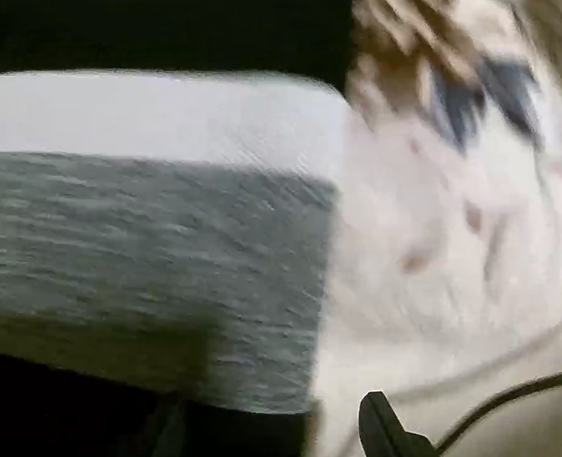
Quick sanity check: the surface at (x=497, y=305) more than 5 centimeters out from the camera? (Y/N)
Y.
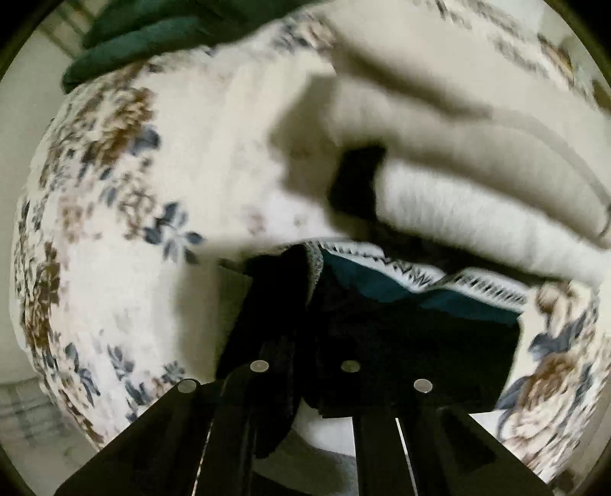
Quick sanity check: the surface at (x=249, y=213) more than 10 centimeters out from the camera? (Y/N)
Y.
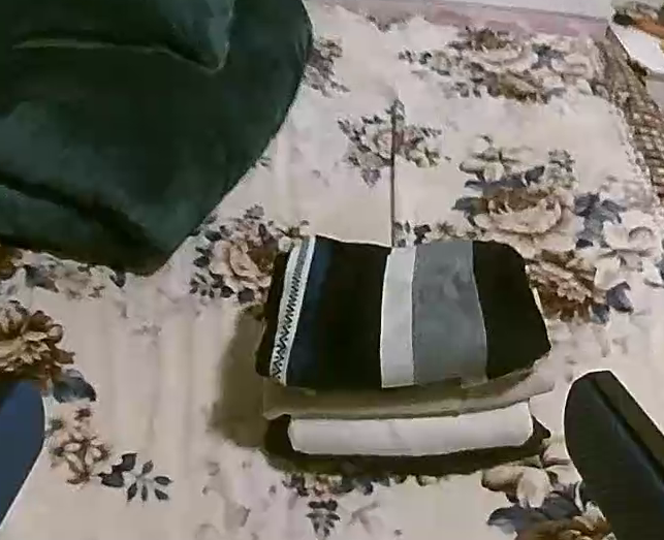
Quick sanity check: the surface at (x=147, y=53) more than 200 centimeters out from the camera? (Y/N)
N.
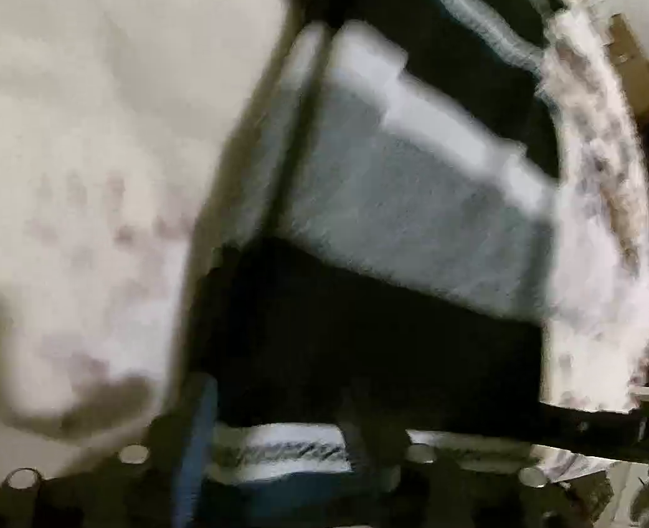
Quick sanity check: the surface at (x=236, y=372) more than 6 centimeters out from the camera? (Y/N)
Y.
